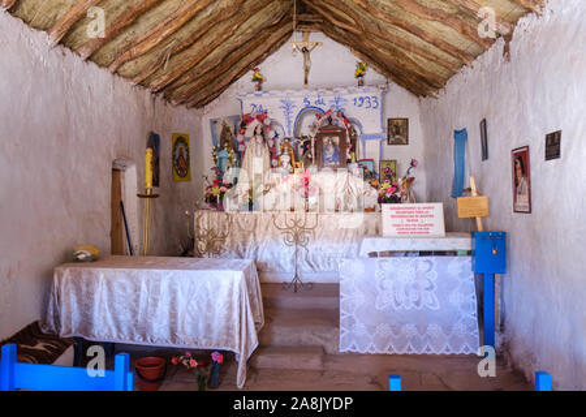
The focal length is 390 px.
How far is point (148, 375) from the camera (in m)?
3.271
